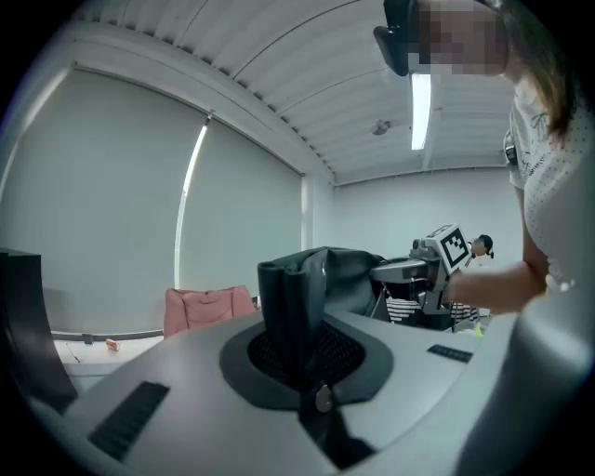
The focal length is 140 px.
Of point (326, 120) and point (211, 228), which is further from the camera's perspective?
point (326, 120)

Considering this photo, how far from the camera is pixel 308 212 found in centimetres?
230.2

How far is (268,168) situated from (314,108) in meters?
0.98

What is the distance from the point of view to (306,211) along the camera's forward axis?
91.44 inches

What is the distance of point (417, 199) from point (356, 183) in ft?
4.36

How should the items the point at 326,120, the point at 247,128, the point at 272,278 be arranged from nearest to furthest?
the point at 272,278, the point at 247,128, the point at 326,120

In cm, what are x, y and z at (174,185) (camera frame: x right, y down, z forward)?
(-97.9, -40.2, 85.4)

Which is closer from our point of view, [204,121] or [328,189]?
[204,121]

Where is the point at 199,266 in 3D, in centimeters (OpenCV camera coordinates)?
(-84.0, 25.4, 103.0)

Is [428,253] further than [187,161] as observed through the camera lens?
No

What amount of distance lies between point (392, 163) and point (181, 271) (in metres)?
3.63

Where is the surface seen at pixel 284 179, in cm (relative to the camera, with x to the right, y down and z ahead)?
(-20.7, -85.1, 201.5)

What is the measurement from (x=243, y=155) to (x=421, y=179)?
10.585 ft

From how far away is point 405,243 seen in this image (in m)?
2.30

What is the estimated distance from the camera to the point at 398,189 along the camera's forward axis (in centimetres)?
244.0

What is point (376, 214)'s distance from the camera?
2.64 m

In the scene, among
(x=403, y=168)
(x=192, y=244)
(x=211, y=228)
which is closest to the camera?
(x=192, y=244)

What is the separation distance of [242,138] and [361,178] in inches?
95.39

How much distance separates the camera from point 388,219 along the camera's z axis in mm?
2513

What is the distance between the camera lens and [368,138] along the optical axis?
1813 millimetres

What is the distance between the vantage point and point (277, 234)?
185.4 cm

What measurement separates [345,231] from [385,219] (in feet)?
2.81

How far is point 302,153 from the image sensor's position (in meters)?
1.97
